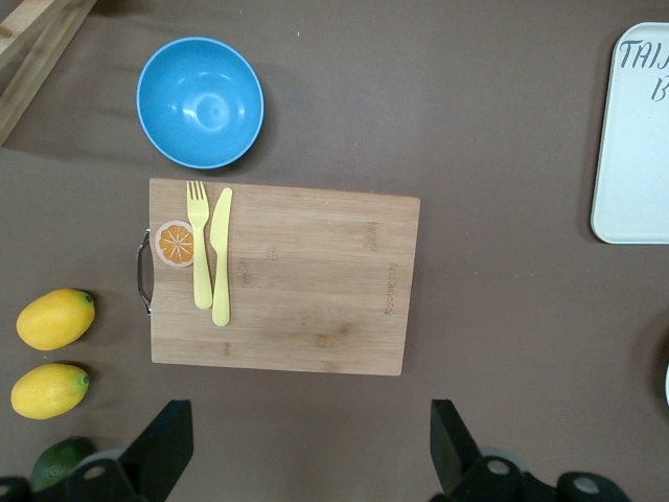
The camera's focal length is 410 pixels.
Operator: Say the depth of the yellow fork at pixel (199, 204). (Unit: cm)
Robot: roughly 48.4 cm
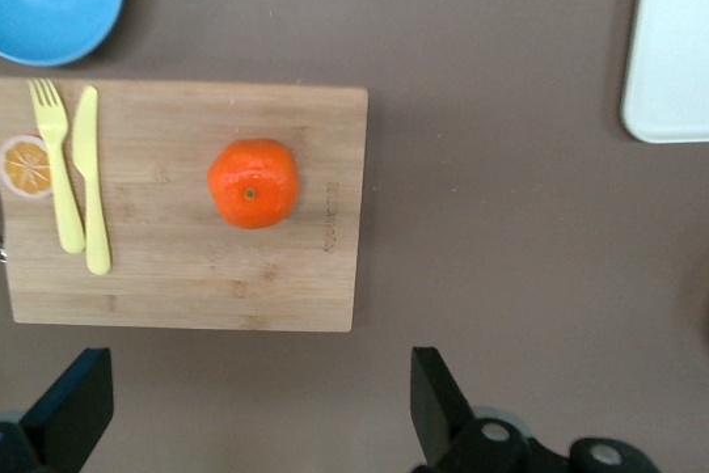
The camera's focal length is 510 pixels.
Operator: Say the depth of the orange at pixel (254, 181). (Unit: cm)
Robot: roughly 39.2 cm
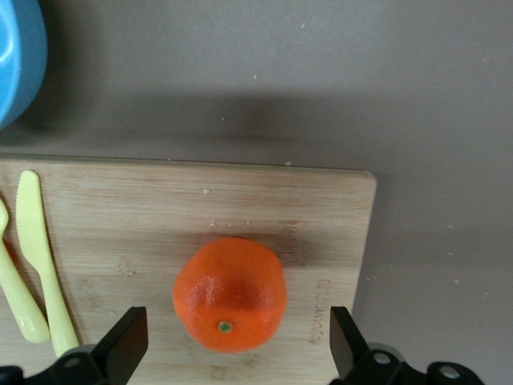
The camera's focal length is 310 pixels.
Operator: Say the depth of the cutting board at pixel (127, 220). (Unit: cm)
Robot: roughly 22.1 cm
